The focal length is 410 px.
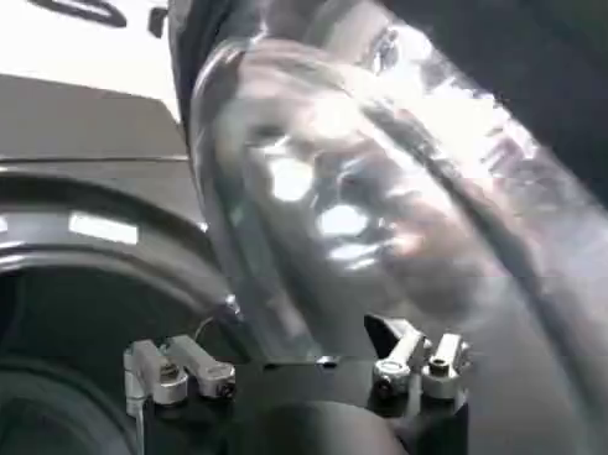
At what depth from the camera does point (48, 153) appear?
460 millimetres

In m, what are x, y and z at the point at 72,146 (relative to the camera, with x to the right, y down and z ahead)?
(-0.293, -0.103, 0.493)

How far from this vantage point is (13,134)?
43.8 cm

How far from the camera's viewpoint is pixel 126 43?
68.62 inches

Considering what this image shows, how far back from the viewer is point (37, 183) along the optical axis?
0.42 m

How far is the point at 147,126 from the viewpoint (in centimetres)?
62.7

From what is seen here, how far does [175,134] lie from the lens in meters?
0.67

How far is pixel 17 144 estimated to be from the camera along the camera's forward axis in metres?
0.43

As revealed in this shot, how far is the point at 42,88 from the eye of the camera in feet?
1.68

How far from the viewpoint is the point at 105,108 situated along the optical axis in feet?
1.91
